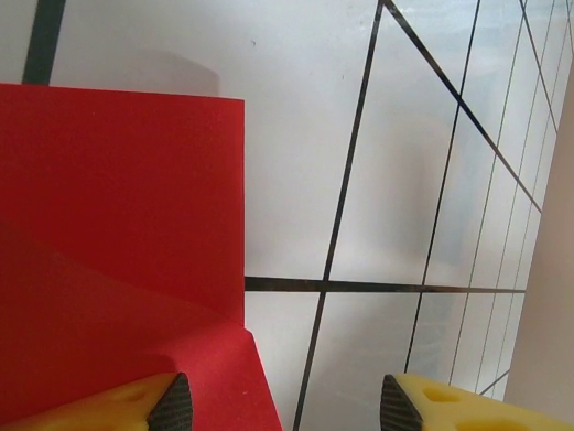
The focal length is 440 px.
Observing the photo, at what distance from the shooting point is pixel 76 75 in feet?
0.237

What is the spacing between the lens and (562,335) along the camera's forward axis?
565 millimetres

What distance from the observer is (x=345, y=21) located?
0.440ft

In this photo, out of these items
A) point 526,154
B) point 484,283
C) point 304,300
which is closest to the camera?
point 304,300

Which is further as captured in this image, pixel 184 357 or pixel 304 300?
pixel 304 300

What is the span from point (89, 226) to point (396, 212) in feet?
0.449

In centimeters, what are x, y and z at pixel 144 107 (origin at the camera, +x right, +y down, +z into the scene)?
(-2.6, -2.0, 7.9)

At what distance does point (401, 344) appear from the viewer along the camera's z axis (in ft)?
0.705

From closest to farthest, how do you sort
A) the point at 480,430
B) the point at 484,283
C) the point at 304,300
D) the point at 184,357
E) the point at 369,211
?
the point at 480,430
the point at 184,357
the point at 304,300
the point at 369,211
the point at 484,283

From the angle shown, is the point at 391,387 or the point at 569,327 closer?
the point at 391,387

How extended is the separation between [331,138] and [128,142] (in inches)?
2.90

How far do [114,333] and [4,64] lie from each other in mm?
48

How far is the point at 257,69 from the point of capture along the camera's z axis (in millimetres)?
107

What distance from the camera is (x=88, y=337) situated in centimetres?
7.5

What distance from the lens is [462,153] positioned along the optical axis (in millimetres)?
248

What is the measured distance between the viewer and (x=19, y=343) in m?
0.067

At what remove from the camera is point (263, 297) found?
0.121 meters

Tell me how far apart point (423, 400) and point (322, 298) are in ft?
0.236

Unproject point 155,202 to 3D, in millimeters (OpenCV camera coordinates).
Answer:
(-25, -2, 83)

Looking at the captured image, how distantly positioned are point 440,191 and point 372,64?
9.8cm

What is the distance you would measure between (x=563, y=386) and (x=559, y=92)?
369mm

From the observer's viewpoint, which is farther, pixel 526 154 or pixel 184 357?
pixel 526 154

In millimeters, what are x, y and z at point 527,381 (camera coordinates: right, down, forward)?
(322, 223, 576)
